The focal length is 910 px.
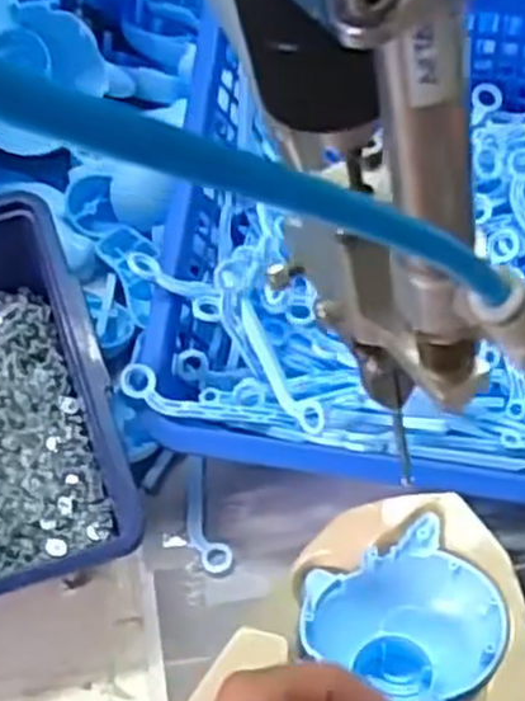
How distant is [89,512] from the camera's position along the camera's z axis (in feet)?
1.22

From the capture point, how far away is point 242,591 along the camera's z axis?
37.9 centimetres

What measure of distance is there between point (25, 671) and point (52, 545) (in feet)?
0.17

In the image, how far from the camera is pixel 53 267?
39.1cm

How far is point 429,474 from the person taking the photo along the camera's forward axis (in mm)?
365

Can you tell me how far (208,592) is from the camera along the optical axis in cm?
37.7

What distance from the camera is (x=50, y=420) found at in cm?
39.4

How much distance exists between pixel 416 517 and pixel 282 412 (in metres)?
0.07

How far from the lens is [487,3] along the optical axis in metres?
0.42

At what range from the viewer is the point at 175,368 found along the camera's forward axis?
15.10 inches

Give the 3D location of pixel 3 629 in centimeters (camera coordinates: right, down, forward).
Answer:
(-11.0, 11.8, 37.1)

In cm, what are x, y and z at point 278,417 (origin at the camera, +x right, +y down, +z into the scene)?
(0.7, 2.9, 37.3)

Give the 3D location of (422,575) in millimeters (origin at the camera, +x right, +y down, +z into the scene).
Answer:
(61, 85, 330)

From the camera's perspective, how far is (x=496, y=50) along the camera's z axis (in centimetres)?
42.8
